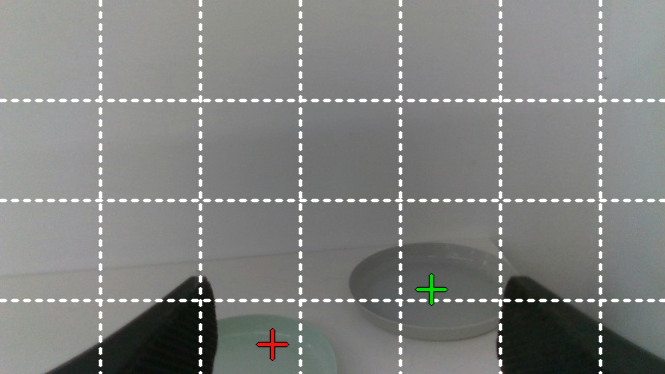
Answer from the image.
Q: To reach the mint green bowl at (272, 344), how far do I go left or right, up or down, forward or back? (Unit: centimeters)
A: The fingertips need to go 6.4 cm left, 23.3 cm down and 28.3 cm forward.
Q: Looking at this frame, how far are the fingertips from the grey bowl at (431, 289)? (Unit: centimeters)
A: About 44.6 cm from the grey bowl at (431, 289).
